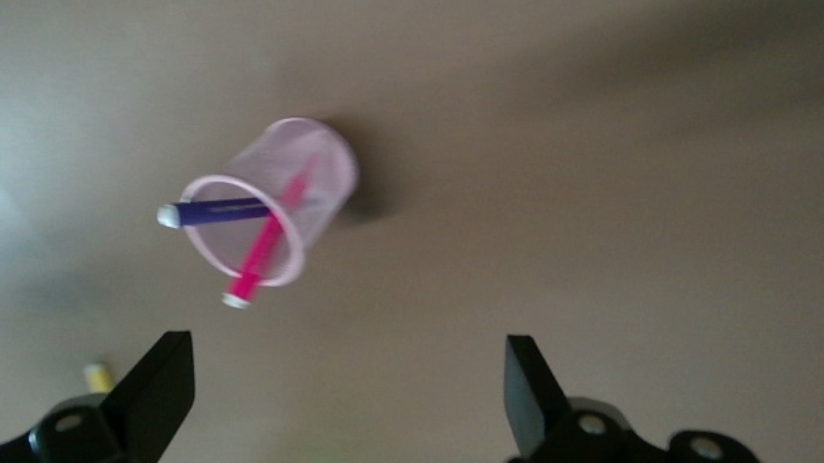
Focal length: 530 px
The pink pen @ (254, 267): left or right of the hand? Left.
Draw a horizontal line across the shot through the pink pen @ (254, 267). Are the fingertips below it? Yes.
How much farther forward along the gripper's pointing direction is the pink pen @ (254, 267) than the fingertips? 18.3 cm.
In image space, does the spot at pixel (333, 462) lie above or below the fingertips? Below.
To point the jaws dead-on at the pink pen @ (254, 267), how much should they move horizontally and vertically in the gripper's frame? 7.7 cm left / 3.6 cm down.
